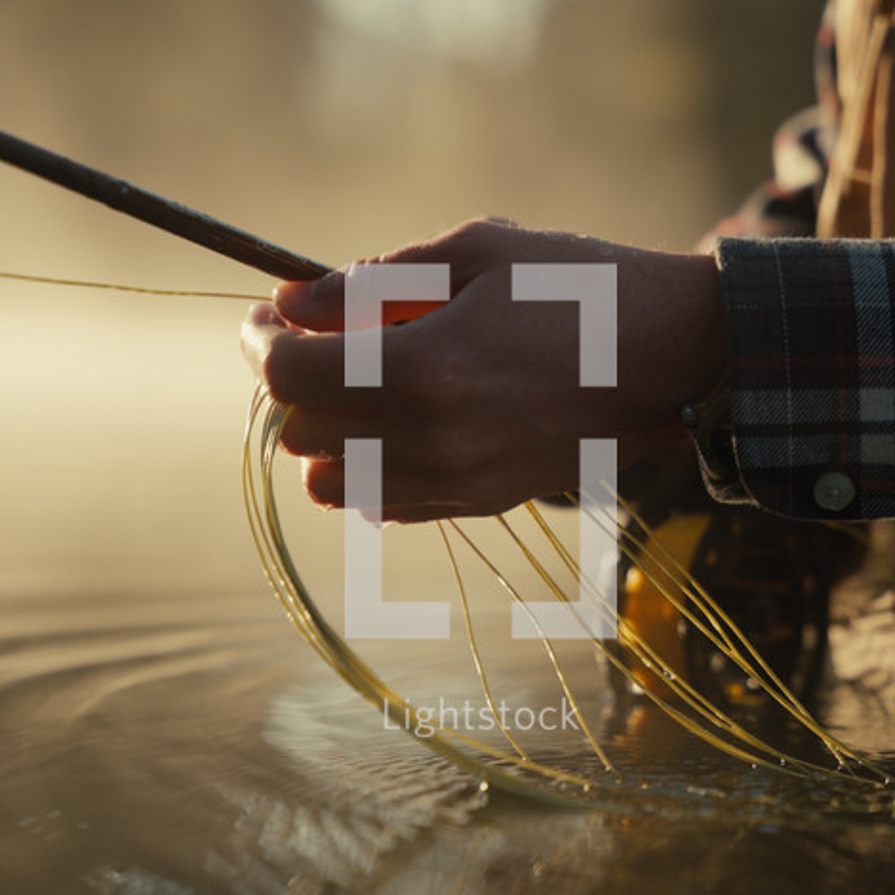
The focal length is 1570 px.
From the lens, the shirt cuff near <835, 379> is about 539 mm away.
